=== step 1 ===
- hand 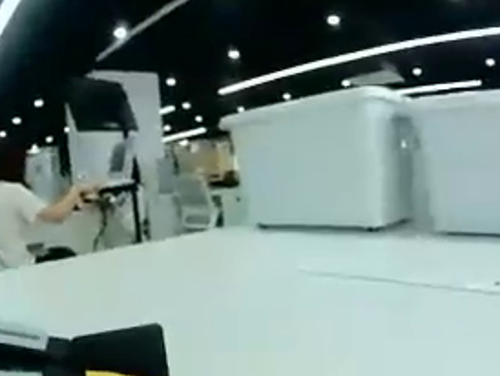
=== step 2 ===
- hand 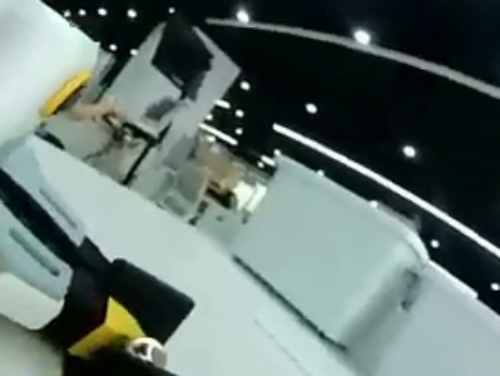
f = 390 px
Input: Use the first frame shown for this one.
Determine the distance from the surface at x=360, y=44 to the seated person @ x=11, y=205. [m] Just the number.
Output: 4.65
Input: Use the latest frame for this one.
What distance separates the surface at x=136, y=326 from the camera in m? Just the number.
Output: 0.16
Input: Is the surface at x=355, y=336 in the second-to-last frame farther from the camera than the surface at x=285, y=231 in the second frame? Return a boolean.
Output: False
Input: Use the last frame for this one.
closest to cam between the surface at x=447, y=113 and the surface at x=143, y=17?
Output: surface at x=447, y=113
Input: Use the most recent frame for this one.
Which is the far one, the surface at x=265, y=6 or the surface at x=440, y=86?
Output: surface at x=265, y=6
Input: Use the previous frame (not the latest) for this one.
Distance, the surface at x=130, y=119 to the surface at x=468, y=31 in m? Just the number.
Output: 4.48
